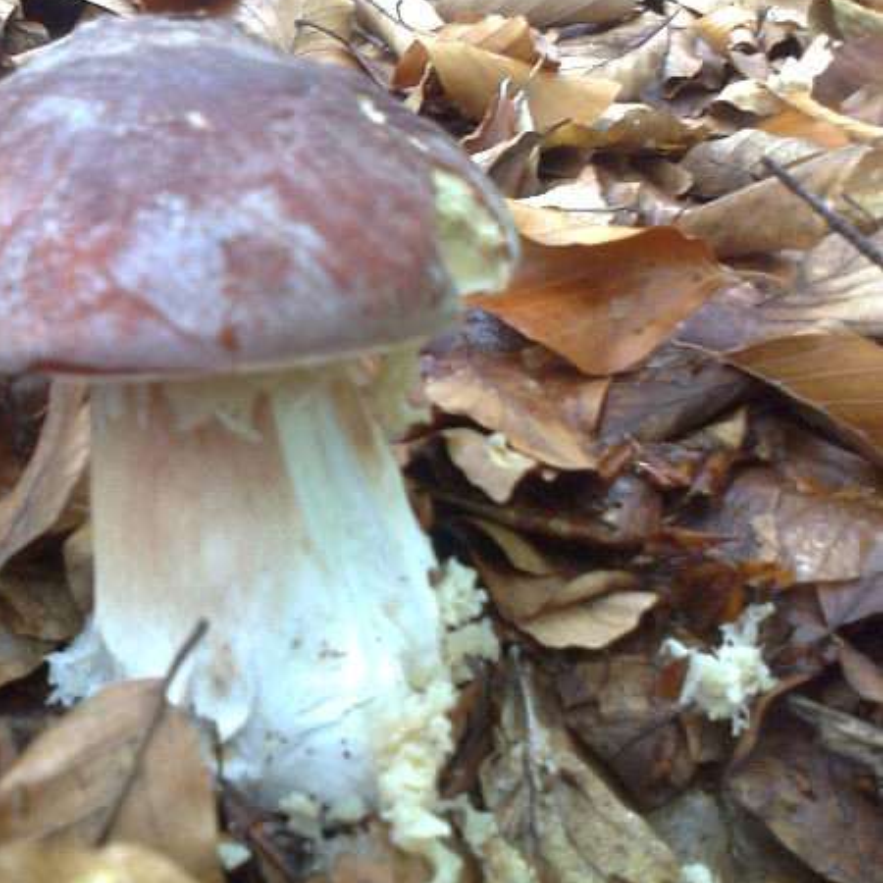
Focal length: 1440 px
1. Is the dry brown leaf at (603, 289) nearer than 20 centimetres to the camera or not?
No.
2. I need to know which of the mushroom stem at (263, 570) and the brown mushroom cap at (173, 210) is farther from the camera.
The mushroom stem.
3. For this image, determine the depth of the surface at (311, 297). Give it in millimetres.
223 millimetres.
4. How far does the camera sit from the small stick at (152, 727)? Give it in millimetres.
251 millimetres.
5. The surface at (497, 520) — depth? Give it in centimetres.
32.8 centimetres.
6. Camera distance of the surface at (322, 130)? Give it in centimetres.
24.2 centimetres.
